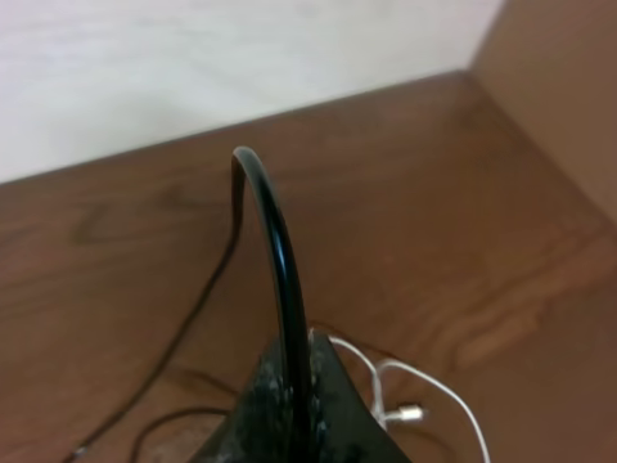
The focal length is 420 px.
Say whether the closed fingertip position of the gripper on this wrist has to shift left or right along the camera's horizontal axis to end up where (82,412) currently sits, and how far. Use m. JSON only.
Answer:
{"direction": "left", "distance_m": 0.174}

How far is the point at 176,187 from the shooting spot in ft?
1.489

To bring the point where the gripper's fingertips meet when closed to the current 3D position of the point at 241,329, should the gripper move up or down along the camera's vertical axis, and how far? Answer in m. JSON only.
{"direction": "down", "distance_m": 0.054}

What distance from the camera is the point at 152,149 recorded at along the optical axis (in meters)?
0.480

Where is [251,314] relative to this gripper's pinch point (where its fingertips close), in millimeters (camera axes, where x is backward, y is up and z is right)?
(-289, -42, -48)

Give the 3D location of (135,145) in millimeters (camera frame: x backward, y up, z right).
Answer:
(-470, 98, -199)

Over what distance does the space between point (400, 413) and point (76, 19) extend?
429 millimetres

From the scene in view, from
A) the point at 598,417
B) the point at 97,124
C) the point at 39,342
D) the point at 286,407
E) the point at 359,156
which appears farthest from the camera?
the point at 359,156

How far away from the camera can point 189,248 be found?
414mm

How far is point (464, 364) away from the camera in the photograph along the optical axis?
0.383 m

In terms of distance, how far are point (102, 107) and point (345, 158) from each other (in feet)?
0.898

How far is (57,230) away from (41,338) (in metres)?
0.113

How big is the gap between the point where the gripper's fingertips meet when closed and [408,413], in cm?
29.7

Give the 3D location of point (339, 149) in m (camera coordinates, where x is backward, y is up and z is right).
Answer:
(-0.515, 0.100, 0.038)

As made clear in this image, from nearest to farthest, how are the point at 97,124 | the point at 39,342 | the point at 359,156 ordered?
the point at 39,342 → the point at 97,124 → the point at 359,156

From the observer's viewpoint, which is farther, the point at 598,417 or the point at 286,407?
the point at 598,417

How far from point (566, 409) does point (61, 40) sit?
543 mm

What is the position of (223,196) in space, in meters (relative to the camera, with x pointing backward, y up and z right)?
(-0.454, 0.039, -0.094)

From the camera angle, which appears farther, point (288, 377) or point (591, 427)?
point (591, 427)

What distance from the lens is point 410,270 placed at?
0.431 metres

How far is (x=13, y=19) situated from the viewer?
0.318m

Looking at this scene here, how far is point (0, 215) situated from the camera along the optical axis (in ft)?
1.338

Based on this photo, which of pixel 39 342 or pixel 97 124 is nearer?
pixel 39 342

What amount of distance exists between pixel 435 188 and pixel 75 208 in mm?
400

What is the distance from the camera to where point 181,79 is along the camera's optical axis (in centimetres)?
43.1

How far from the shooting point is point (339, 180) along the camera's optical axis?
0.486 meters
